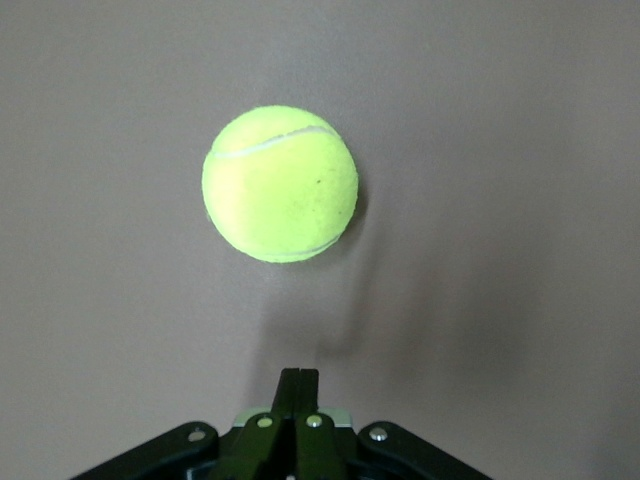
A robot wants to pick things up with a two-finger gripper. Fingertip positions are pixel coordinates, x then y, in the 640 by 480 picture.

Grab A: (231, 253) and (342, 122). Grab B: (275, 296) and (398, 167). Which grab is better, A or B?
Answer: A

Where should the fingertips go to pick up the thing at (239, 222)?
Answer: [[240, 273], [332, 103]]

